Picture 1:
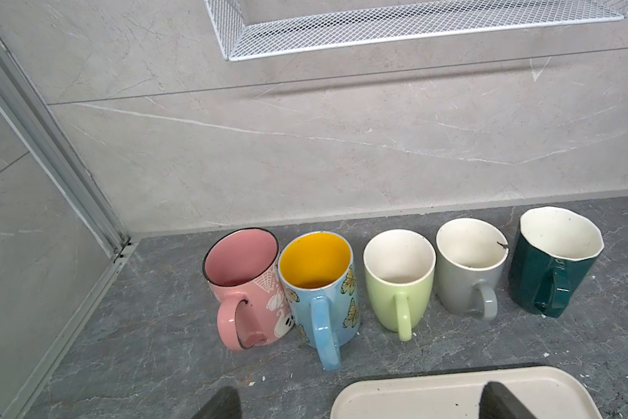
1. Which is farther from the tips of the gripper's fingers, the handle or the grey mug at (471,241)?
grey mug
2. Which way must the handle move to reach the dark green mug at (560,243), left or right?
right
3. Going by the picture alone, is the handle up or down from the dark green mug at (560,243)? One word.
down
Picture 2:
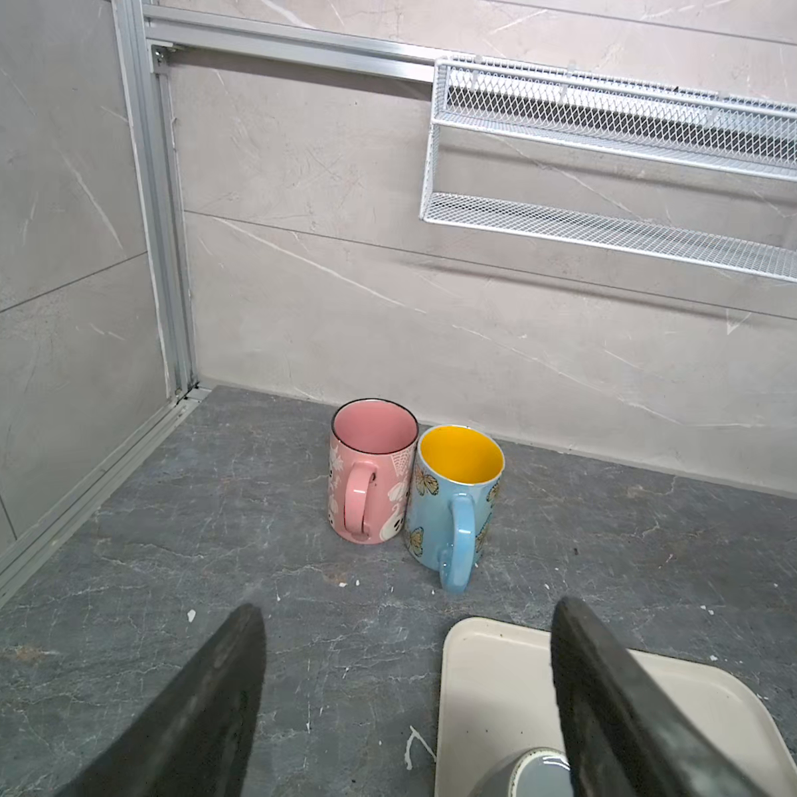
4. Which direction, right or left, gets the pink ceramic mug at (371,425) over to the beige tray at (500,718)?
right
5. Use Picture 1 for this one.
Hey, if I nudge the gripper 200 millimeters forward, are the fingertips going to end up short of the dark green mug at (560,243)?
yes
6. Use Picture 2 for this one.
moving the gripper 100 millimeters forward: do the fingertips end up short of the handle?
yes
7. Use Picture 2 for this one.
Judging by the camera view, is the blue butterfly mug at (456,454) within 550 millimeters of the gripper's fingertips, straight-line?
yes
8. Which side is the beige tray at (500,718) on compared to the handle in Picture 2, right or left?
right
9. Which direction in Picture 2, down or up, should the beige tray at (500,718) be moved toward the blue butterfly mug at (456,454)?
up
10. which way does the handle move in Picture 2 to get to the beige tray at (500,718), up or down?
down
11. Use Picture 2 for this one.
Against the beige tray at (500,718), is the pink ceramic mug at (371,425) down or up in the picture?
up
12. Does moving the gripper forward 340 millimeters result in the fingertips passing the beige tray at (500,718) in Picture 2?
yes
